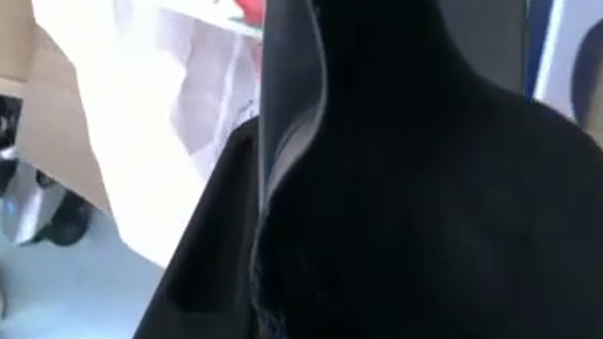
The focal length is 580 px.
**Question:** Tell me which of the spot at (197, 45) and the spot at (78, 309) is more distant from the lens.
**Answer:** The spot at (78, 309)

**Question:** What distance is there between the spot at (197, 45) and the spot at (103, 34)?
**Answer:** 10.9 cm

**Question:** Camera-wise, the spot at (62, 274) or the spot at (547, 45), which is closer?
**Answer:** The spot at (547, 45)

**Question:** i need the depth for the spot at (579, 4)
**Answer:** 23.2 cm

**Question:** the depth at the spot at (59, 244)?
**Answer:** 200.4 cm

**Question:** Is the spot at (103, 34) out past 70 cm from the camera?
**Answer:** No

